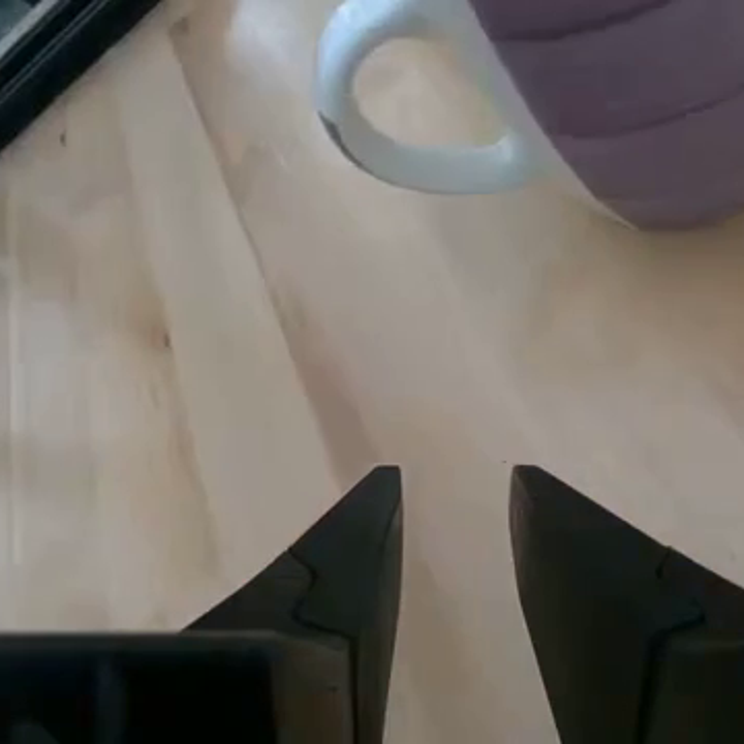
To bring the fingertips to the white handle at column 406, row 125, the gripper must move 1.0cm to the left, 5.6cm up and 17.1cm forward.
